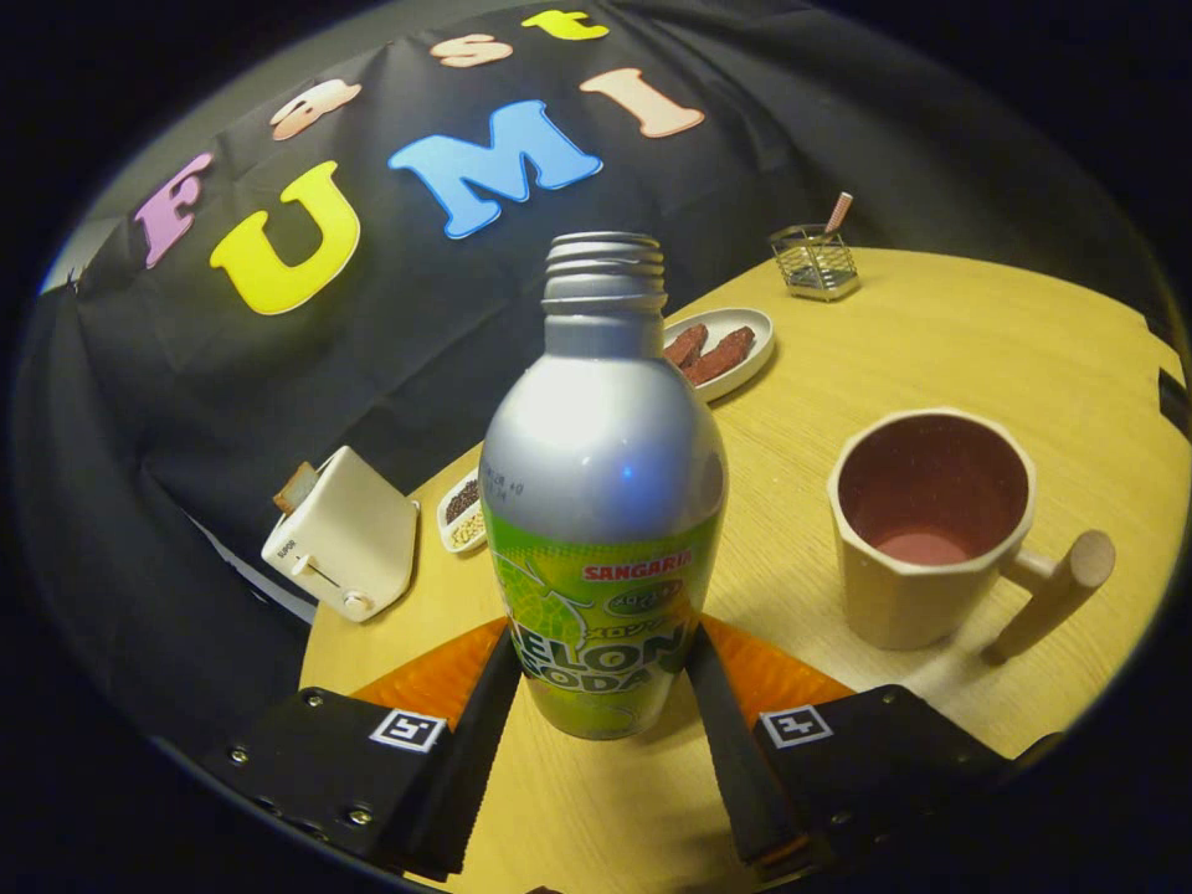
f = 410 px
The width of the bottle at (606, 473) is 54 millimeters.
Going straight from the cup at (936, 548) to the bottle at (606, 473) covers 174 millimeters.
Between the cup at (936, 548) and the bottle at (606, 473), the nearer to the camera turns out to be the bottle.
Measured from the camera, the white round plate at (722, 320) is 446 millimeters away.
